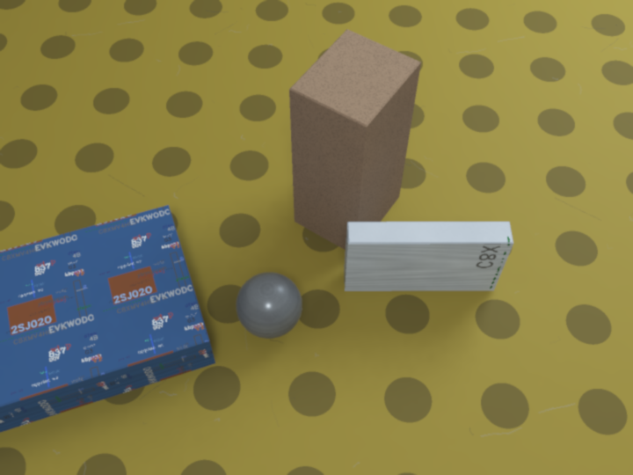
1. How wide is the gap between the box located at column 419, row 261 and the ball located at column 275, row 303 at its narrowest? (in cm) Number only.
3.1
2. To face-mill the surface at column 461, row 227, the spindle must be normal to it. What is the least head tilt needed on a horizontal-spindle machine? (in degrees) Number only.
90
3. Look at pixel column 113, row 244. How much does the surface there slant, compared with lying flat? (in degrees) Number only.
0
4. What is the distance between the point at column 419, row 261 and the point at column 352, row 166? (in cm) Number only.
7.3
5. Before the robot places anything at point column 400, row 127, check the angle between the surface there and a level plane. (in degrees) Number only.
90
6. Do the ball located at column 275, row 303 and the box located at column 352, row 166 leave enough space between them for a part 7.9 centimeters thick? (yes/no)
No
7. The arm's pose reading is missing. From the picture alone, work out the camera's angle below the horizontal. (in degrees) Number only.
56
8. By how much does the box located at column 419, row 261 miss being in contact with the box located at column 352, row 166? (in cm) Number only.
1.1
